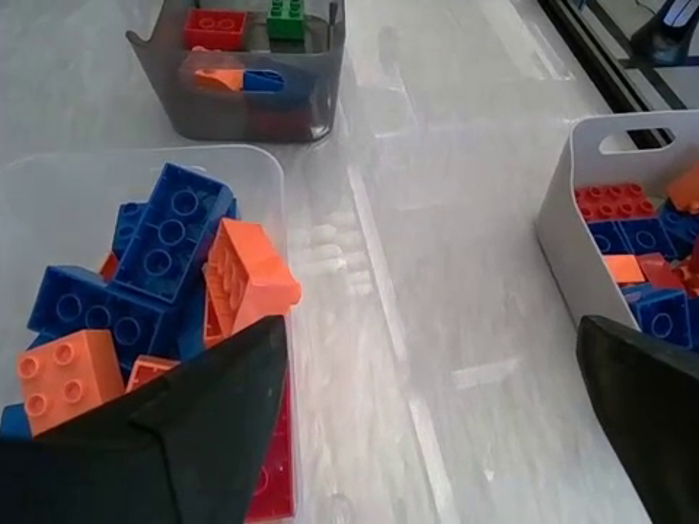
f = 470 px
<question>If paint floods the photo upward from the bottom, does the blue block at (158, 271) stay clear of it longer than the orange block at (67, 370)?</question>
<answer>yes</answer>
<question>Rejecting the object shown lower in the frame, which of the blue block at (158, 271) or the orange block at (67, 370) would be chosen?</question>
<answer>the blue block</answer>
